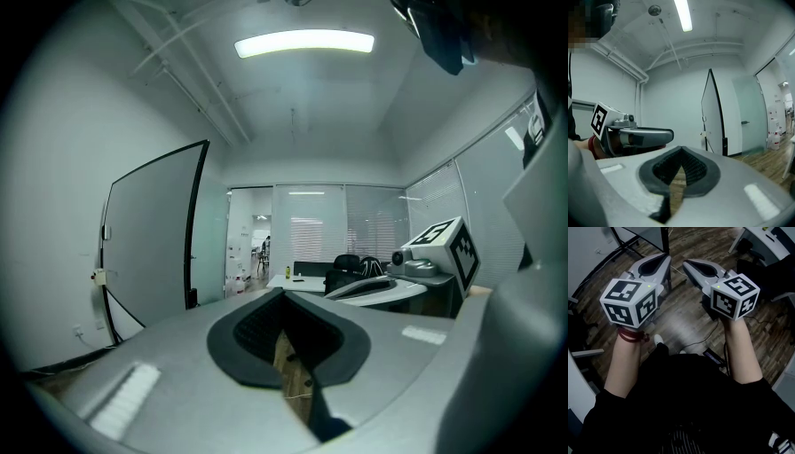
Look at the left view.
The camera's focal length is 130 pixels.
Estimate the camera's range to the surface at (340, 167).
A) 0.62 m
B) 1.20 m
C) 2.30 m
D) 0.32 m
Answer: C
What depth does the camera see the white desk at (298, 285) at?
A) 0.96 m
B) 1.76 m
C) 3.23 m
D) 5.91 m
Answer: B
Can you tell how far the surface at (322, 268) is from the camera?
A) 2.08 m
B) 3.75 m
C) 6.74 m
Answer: A
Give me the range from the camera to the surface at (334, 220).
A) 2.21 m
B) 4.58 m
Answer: A
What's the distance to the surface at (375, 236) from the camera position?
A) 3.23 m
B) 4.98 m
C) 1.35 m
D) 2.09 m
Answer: D
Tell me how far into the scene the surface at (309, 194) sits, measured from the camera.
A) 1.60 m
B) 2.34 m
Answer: B
